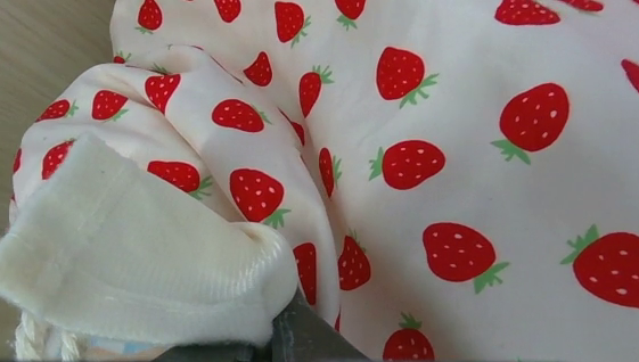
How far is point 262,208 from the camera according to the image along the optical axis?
0.136 metres

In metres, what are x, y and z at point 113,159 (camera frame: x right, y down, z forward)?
(-0.042, -0.004, 0.097)

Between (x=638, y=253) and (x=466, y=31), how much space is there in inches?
2.94

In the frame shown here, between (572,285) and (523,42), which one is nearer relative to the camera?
(572,285)

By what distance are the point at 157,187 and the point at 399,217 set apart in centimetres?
6.8

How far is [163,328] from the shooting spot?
0.284 ft

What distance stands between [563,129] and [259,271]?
0.087 meters

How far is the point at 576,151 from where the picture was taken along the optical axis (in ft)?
0.429

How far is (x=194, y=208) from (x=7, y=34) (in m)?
0.211

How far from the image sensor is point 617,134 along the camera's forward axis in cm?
13.0

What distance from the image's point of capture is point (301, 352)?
7.9 centimetres

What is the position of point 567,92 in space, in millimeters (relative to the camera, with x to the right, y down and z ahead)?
(64, -22, 136)

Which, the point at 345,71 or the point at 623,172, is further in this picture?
the point at 345,71

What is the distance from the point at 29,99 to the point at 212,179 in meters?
0.176

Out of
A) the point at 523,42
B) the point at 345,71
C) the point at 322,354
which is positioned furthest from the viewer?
the point at 345,71

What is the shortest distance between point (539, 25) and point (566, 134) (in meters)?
0.034

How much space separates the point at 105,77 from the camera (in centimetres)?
18.4

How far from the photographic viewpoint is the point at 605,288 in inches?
4.67

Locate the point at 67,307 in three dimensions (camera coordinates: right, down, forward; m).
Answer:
(-0.045, 0.023, 0.082)

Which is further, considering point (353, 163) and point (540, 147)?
point (353, 163)

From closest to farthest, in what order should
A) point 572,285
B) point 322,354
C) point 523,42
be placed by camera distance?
point 322,354
point 572,285
point 523,42

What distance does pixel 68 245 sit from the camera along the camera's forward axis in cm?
8.5

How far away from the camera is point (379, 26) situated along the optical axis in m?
0.166
